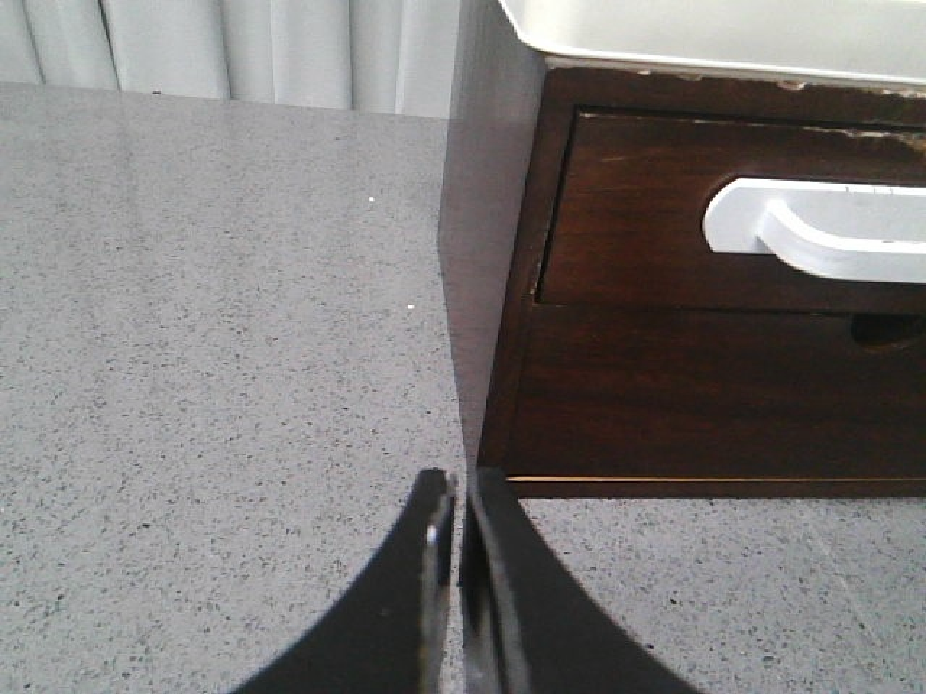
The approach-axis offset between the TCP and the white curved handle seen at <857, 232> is 16.8 cm.
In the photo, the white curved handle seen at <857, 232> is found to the right of the gripper.
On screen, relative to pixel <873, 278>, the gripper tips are lower.
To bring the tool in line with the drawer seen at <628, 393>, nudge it right.
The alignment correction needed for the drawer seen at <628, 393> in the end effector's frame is 7.6 cm right and 7.1 cm down.
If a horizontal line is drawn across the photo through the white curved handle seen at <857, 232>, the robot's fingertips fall below it.
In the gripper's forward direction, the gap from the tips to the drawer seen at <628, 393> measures 18.8 cm.
